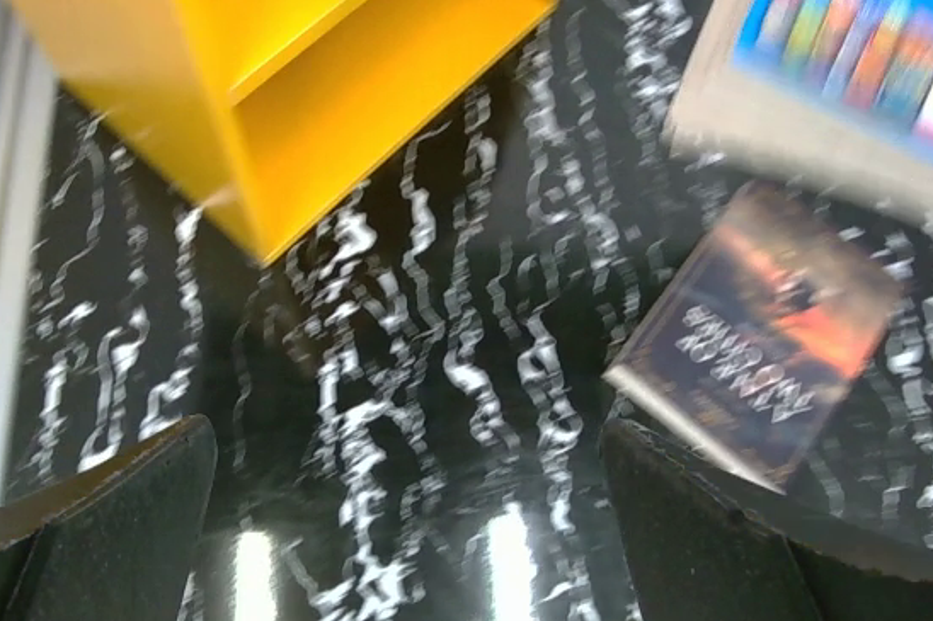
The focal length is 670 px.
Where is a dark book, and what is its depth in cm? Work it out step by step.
Position in the image: (767, 325)
Edge pixels: (677, 275), (845, 395)
Span in pixels = sqrt((845 - 677)^2 + (395 - 275)^2) = 206 px
Physical span: about 14.9 cm
Distance from the camera = focal length * physical span / span in pixels = 670 * 14.9 / 206 = 48.5 cm
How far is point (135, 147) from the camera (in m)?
0.515
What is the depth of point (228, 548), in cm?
43.9
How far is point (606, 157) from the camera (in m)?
0.547
